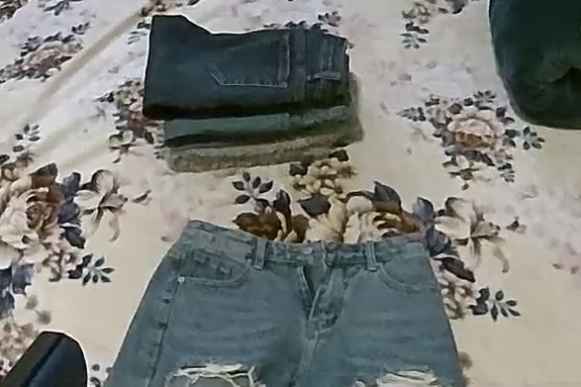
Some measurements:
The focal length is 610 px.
Which object has the smaller footprint in reality, the jeans seen at (199, 72) or the light blue denim shorts seen at (309, 348)? Answer: the jeans
The jeans seen at (199, 72) is the destination. Which way should the light blue denim shorts seen at (309, 348) be pushed: left or right? Answer: left
For the jeans seen at (199, 72) to reach the light blue denim shorts seen at (309, 348), which vertical direction in the image does it need to move? Answer: down
